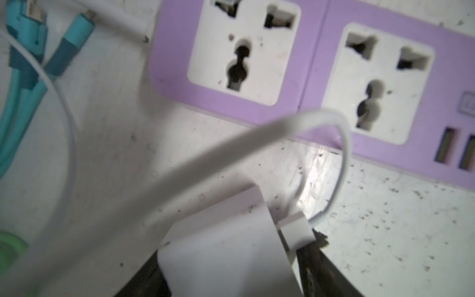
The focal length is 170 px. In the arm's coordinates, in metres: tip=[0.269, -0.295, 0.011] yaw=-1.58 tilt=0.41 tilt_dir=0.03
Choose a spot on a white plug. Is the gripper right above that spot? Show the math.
White plug: at (225, 247)
Going straight down, the gripper lands at: (235, 241)
Offset right in the picture ≈ -0.003 m
Offset up in the picture ≈ 0.014 m (measured parallel to the ground, though from here the point appears below the landing spot)
Picture right, in the arm's axes = (cos(yaw), sin(yaw)) = (cos(-1.58), sin(-1.58)) = (-0.009, -1.000)
Picture up, in the arm's axes = (-sin(yaw), cos(yaw)) = (1.000, -0.009)
Move = offset right * picture right + offset up * picture up = -0.003 * (-0.009, -1.000) + 0.014 * (1.000, -0.009) = (0.014, 0.003) m
Target = tip + move = (0.269, -0.295) + (0.014, 0.003) = (0.283, -0.292) m
Length of the move = sqrt(0.014^2 + 0.003^2) = 0.014 m
Lined up (within 0.02 m)? 0.014 < 0.02, so yes
